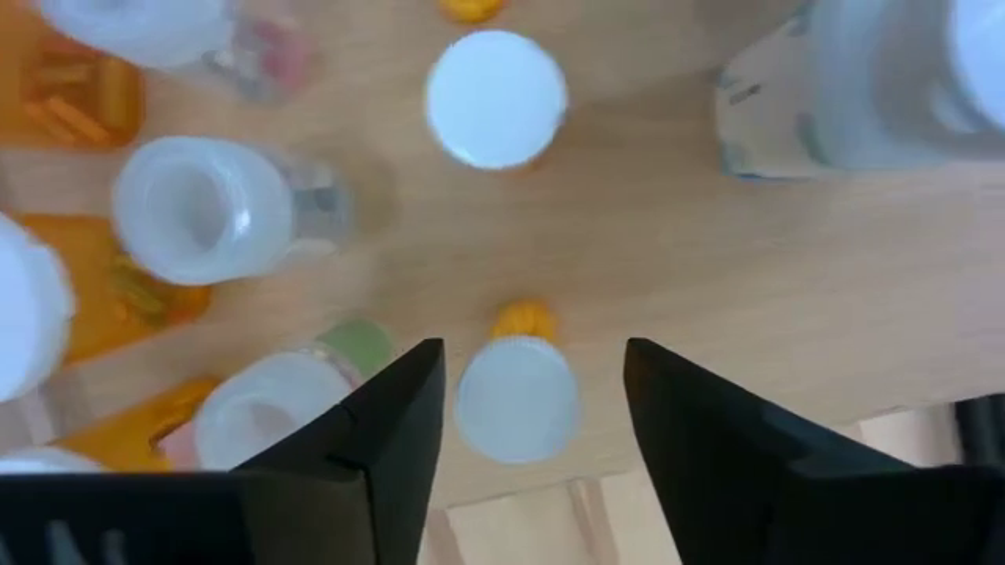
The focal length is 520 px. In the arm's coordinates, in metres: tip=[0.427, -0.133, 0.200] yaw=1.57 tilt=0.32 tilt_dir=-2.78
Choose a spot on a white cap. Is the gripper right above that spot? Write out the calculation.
White cap: pixel (515, 391)
Where the gripper would land: (549, 371)
Gap right in the picture ≈ -0.006 m
Gap up in the picture ≈ -0.001 m
Picture right, in the arm's axes = (cos(yaw), sin(yaw)) = (cos(1.57), sin(1.57)) = (0.001, 1.000)
Picture up, in the arm's axes = (-sin(yaw), cos(yaw)) = (-1.000, 0.001)
Move = gap right × picture right + gap up × picture up = -0.006 × (0.001, 1.000) + (-0.001) × (-1.000, 0.001) = (0.001, -0.006) m
Goal = tip + move = (0.427, -0.133) + (0.001, -0.006) = (0.428, -0.139) m
Length of the move = √(0.001² + (-0.006)²) = 0.006 m
Lined up (within 0.02 m)? 0.006 < 0.02, so yes
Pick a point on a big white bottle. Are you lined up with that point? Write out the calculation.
Big white bottle: pixel (880, 79)
Where the gripper would land: (549, 371)
Gap right in the picture ≈ 0.056 m
Gap up in the picture ≈ 0.055 m
Picture right, in the arm's axes = (cos(yaw), sin(yaw)) = (cos(1.57), sin(1.57)) = (0.001, 1.000)
Picture up, in the arm's axes = (-sin(yaw), cos(yaw)) = (-1.000, 0.001)
Move = gap right × picture right + gap up × picture up = 0.056 × (0.001, 1.000) + 0.055 × (-1.000, 0.001) = (-0.055, 0.056) m
Goal = tip + move = (0.427, -0.133) + (-0.055, 0.056) = (0.372, -0.077) m
Length of the move = √((-0.055)² + 0.056²) = 0.078 m
Lined up (within 0.02 m)? 0.078 ≥ 0.02, so no
